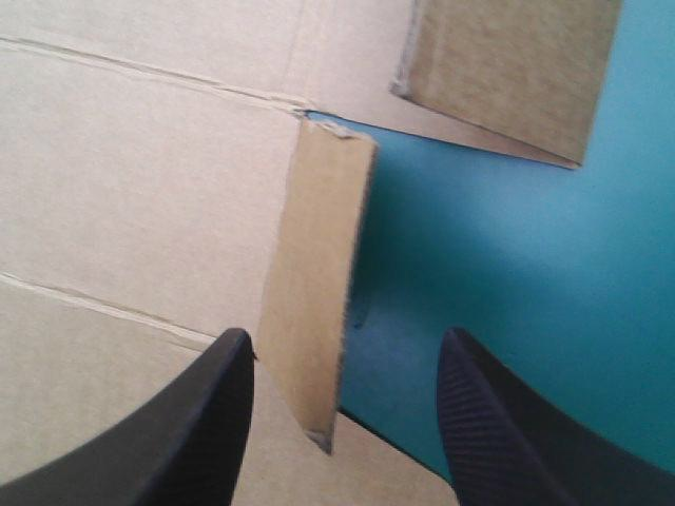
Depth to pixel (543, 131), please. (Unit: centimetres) 16.8 cm
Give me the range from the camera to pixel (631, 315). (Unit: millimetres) 191 mm
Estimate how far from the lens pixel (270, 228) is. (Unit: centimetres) 21.0 cm
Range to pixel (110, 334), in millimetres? 226 mm
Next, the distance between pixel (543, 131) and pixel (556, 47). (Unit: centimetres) 2.5 cm
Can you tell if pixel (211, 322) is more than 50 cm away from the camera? No
